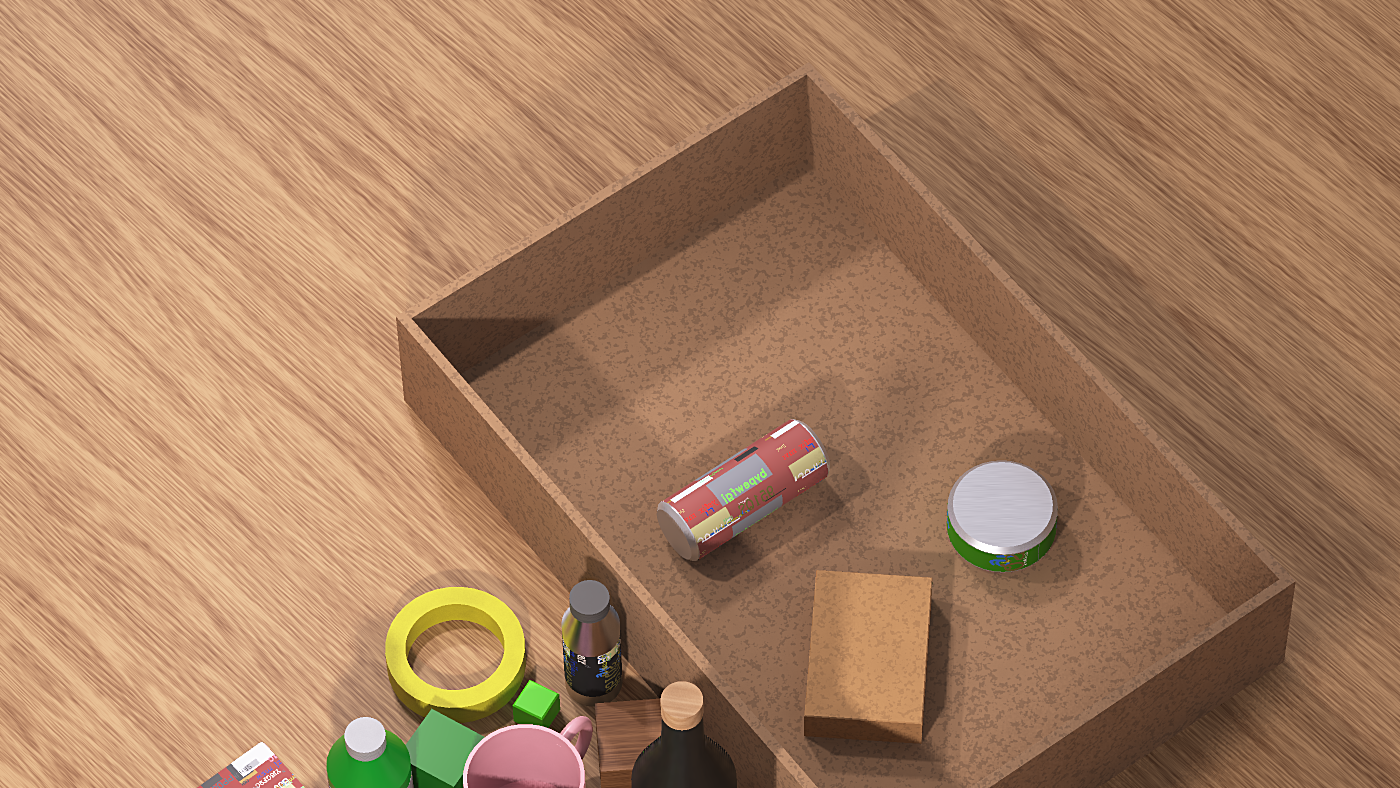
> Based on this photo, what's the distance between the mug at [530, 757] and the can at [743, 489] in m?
Approximately 0.28 m
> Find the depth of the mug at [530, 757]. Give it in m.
Approximately 4.37 m
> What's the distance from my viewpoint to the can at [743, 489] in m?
Approximately 4.48 m
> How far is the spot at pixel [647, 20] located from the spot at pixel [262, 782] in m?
Approximately 0.77 m
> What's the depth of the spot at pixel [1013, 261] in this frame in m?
Approximately 4.65 m
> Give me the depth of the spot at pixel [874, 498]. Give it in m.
Approximately 4.53 m
